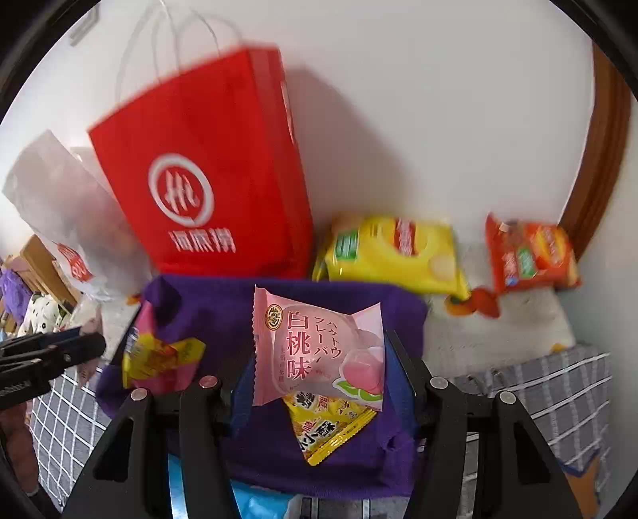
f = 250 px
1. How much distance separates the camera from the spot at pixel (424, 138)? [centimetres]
25.1 cm
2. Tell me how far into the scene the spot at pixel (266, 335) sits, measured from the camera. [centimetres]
10.8 cm
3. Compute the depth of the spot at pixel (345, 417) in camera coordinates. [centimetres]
16.8 cm
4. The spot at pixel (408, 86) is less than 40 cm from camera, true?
yes
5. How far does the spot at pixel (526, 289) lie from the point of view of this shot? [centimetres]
26.5 cm
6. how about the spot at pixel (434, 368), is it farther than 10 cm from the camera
yes
